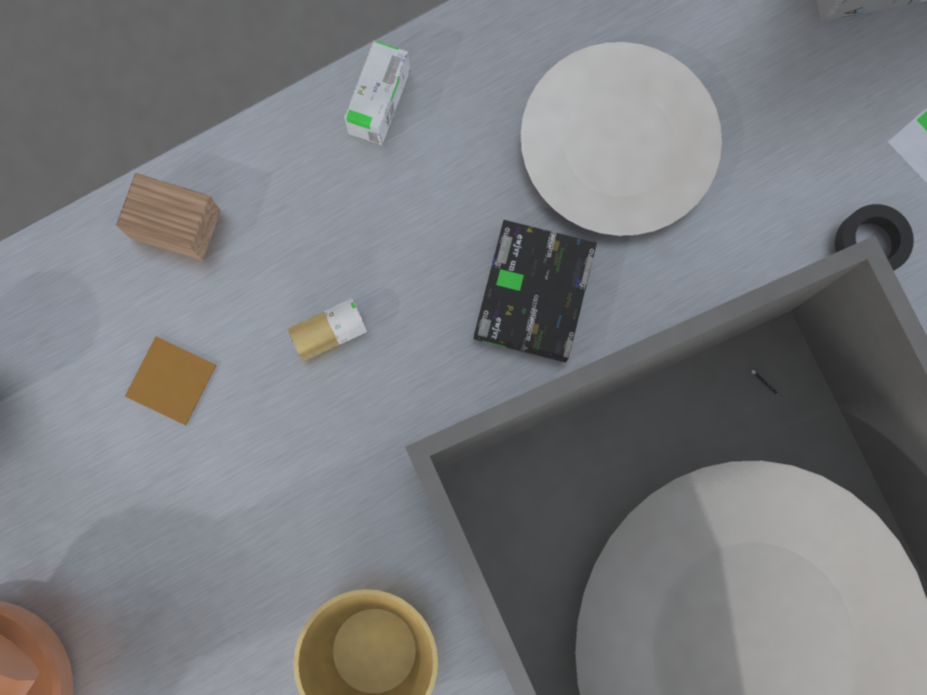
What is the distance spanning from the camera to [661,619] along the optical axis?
814 mm

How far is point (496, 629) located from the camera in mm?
689

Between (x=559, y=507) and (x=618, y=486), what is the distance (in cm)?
4.4

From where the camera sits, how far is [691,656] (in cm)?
79.5

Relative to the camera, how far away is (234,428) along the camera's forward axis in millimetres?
875

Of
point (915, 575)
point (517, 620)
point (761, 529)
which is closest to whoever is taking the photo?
point (915, 575)

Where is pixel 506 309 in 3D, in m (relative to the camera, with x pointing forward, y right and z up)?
(0.864, 0.030, 0.027)

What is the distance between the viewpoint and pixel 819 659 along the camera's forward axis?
2.450ft

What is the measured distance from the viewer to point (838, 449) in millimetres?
873

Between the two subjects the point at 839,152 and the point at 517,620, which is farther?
the point at 839,152

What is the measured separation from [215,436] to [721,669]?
14.81 inches

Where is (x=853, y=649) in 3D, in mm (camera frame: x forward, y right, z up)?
(737, 231, -179)

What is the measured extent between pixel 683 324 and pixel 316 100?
34.9 cm

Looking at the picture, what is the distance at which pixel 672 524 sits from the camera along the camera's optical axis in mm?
818

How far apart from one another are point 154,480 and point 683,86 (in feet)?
1.549

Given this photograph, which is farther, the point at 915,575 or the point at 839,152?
the point at 839,152

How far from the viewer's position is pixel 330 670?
0.833 meters
